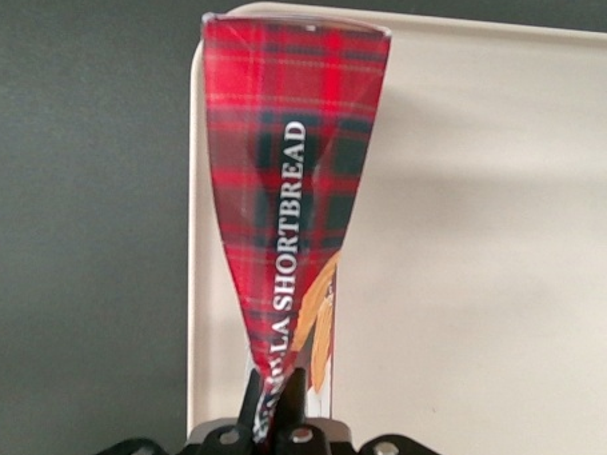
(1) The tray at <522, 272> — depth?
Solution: That's 27.9 cm.
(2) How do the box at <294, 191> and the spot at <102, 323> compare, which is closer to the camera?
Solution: The box at <294, 191> sits closer.
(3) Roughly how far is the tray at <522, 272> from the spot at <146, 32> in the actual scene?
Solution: Roughly 22.6 cm.
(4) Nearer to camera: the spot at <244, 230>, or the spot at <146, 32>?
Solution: The spot at <244, 230> is the nearer one.
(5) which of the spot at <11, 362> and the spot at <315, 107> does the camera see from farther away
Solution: The farther one is the spot at <11, 362>.
